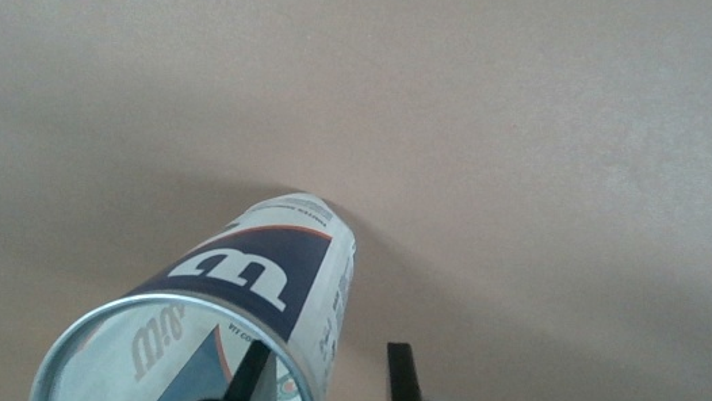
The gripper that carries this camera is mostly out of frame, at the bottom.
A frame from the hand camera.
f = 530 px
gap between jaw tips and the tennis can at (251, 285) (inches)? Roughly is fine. Approximately 2 inches.
